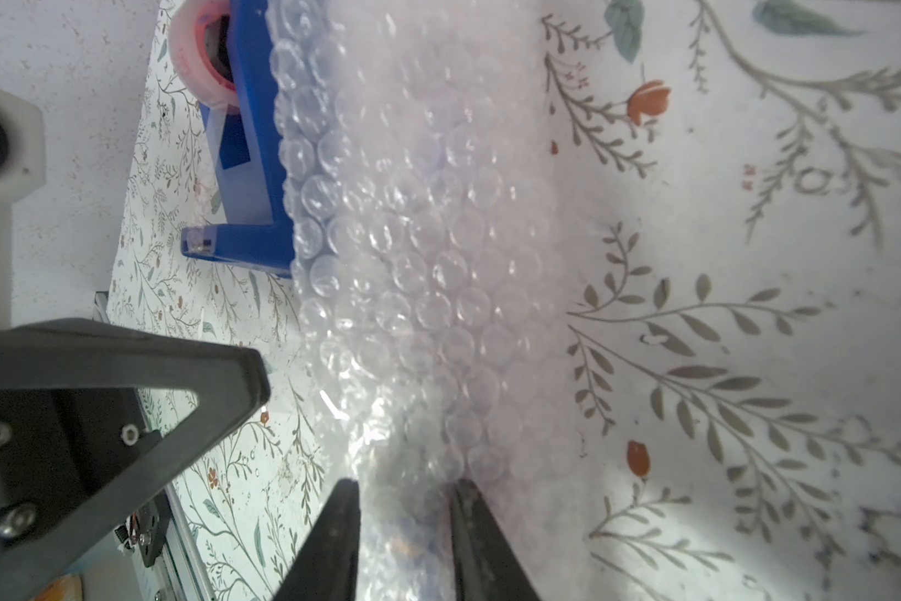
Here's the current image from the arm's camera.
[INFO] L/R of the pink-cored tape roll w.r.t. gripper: Left
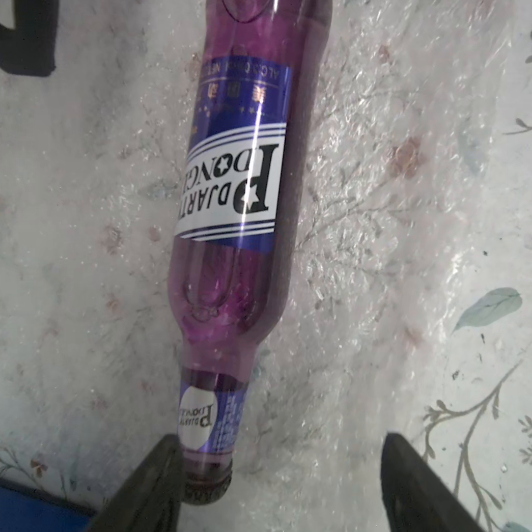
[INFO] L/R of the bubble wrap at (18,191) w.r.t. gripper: Left
